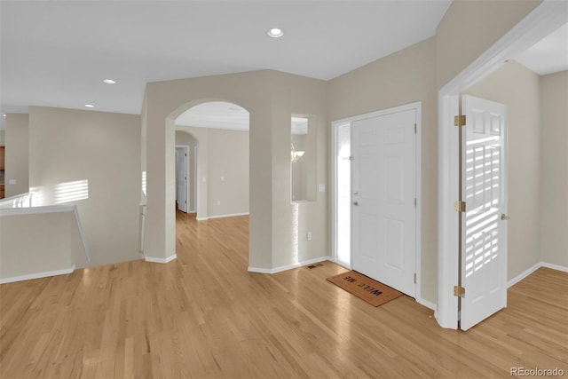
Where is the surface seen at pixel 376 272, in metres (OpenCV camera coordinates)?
(1.15, 1.02, 3.26)

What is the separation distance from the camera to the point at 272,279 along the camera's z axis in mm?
3350

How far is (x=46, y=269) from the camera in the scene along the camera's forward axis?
340cm

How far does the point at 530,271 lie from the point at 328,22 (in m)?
3.98

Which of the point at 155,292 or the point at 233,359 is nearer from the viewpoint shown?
the point at 233,359

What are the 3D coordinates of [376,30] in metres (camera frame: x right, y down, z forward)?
(0.87, -1.49, 2.48)

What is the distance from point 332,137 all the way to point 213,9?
87.0 inches

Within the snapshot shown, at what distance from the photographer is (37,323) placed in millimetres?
2355

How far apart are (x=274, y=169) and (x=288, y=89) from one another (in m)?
1.11

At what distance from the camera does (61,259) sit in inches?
137

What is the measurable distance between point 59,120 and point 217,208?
13.5 ft

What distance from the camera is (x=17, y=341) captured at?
2100 millimetres

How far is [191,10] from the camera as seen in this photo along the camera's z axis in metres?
2.16

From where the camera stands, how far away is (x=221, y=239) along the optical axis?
209 inches

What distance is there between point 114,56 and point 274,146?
6.98 ft

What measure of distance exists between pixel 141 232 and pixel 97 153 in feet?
7.95

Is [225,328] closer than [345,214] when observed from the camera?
Yes

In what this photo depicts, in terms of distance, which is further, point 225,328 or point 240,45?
point 240,45

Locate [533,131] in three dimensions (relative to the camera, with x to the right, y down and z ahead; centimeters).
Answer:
(325, -75, 344)

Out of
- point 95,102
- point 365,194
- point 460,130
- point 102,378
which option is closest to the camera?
point 102,378

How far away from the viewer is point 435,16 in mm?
2223

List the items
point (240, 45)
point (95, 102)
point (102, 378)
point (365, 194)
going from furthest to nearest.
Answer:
point (95, 102)
point (365, 194)
point (240, 45)
point (102, 378)

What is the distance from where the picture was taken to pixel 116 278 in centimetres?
337
